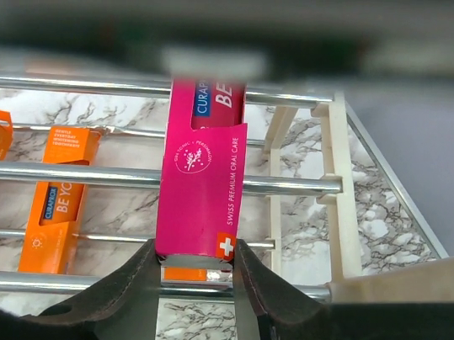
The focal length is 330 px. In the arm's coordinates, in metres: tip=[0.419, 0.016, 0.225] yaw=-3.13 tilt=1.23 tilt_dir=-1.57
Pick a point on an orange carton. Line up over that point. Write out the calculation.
Orange carton: pixel (53, 226)
Spot straight below the gripper: (196, 247)
Gap right in the image ~ -0.126 m
Gap up in the image ~ 0.050 m
Image right, in the arm's axes = (cos(yaw), sin(yaw)) = (cos(-3.13), sin(-3.13)) = (-1.000, -0.012)
Image up, in the arm's axes = (-sin(yaw), cos(yaw)) = (0.012, -1.000)
Move = gap right * image right + gap up * image up = -0.126 * (-1.000, -0.012) + 0.050 * (0.012, -1.000) = (0.127, -0.048) m
Goal = tip + move = (0.419, 0.016) + (0.127, -0.048) = (0.546, -0.032) m
Distance to move = sqrt(0.127**2 + (-0.048)**2) = 0.136 m
Lined up already (within 0.02 m)? 0.136 >= 0.02, so no
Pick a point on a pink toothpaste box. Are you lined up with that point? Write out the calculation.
Pink toothpaste box: pixel (203, 168)
Spot straight below the gripper: (196, 247)
Gap right in the image ~ 0.002 m
Gap up in the image ~ 0.028 m
Image right, in the arm's axes = (cos(yaw), sin(yaw)) = (cos(-3.13), sin(-3.13)) = (-1.000, -0.012)
Image up, in the arm's axes = (-sin(yaw), cos(yaw)) = (0.012, -1.000)
Move = gap right * image right + gap up * image up = 0.002 * (-1.000, -0.012) + 0.028 * (0.012, -1.000) = (-0.002, -0.028) m
Goal = tip + move = (0.419, 0.016) + (-0.002, -0.028) = (0.417, -0.012) m
Distance to move = sqrt((-0.002)**2 + (-0.028)**2) = 0.028 m
Lined up (within 0.02 m)? 0.028 >= 0.02, so no
